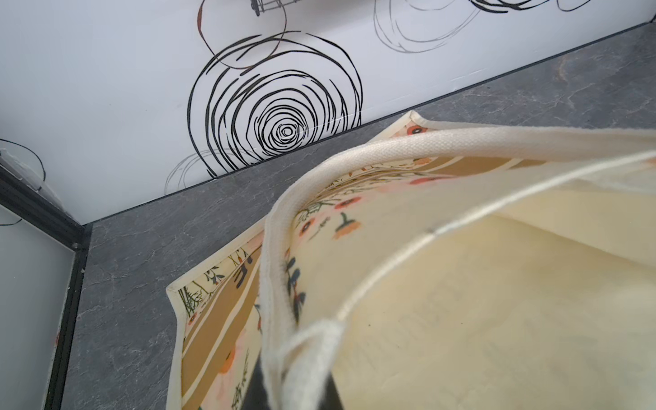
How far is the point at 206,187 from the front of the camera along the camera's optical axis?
1.705 feet

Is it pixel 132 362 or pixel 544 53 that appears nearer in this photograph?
pixel 132 362

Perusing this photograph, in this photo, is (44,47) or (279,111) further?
(279,111)

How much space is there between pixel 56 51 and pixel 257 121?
11.31 inches

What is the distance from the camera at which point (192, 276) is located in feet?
1.403

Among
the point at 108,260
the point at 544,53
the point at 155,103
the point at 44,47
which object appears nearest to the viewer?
the point at 44,47

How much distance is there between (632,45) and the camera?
59.9 cm

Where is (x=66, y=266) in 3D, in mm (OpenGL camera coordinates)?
(-468, -104, -496)

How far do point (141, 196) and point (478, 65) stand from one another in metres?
0.670

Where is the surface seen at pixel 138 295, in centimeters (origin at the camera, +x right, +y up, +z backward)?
(-28.0, -12.4, -42.3)

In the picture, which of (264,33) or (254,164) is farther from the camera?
(254,164)

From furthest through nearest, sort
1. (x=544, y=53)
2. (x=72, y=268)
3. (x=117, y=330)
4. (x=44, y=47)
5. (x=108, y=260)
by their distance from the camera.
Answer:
(x=544, y=53) → (x=72, y=268) → (x=108, y=260) → (x=117, y=330) → (x=44, y=47)

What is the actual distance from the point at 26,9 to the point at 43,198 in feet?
0.926

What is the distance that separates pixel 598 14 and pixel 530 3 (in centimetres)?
16.5

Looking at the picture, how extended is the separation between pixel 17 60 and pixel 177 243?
307 millimetres

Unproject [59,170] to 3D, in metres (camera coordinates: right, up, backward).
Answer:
(-0.446, 0.053, -0.448)

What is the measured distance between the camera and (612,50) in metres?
0.596

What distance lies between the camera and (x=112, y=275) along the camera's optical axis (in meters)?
0.443

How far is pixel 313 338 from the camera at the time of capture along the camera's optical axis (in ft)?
0.272

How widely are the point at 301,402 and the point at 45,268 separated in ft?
1.965

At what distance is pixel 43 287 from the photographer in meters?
0.441

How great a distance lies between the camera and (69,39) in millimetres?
334

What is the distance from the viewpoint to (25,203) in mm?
417
